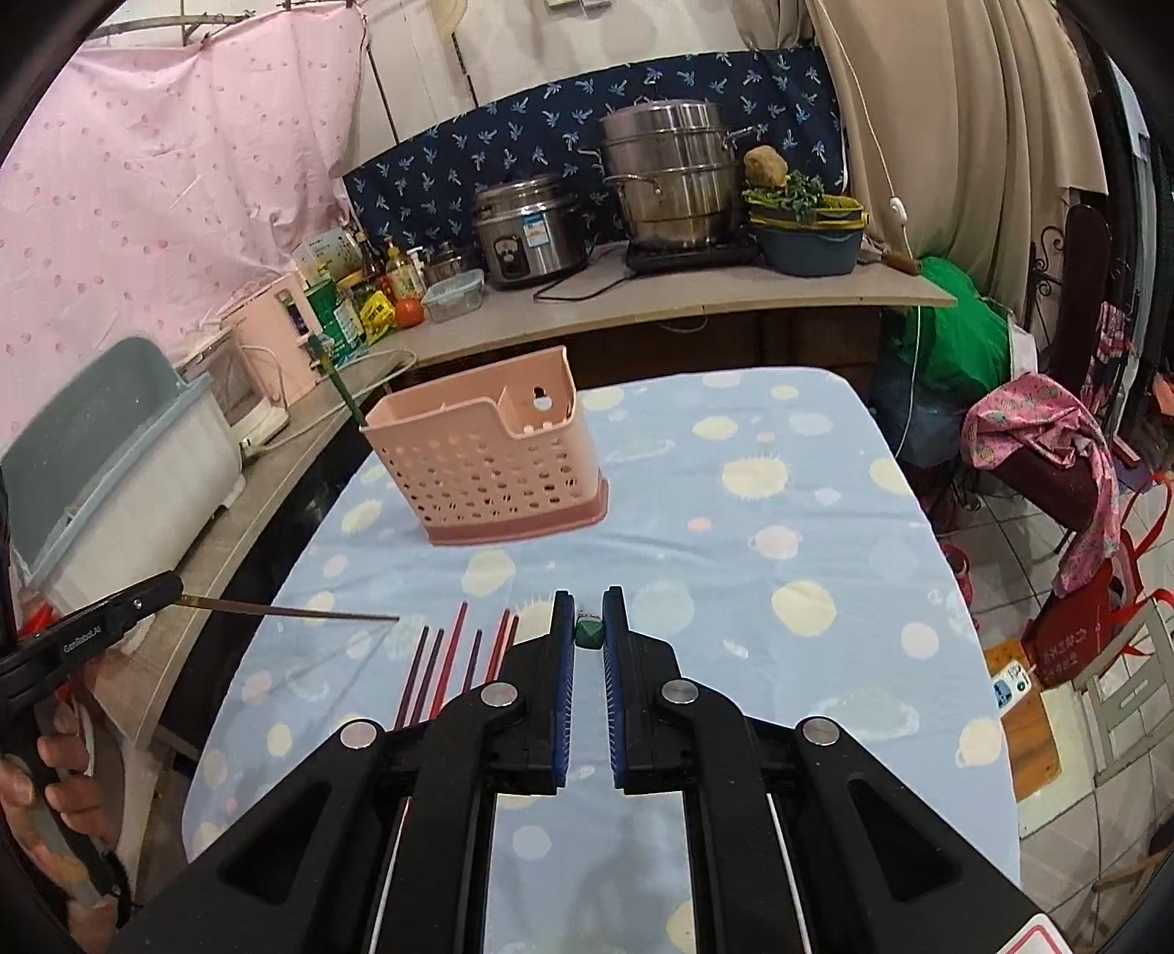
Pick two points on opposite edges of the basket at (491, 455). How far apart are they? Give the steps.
True size ≈ 16.0 cm
Edge pixels: (458, 373), (510, 539)
Size in pixels = √((510 − 458)² + (539 − 373)²) = 174 px
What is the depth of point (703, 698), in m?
0.07
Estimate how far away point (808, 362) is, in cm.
83.5
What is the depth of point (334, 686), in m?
0.33
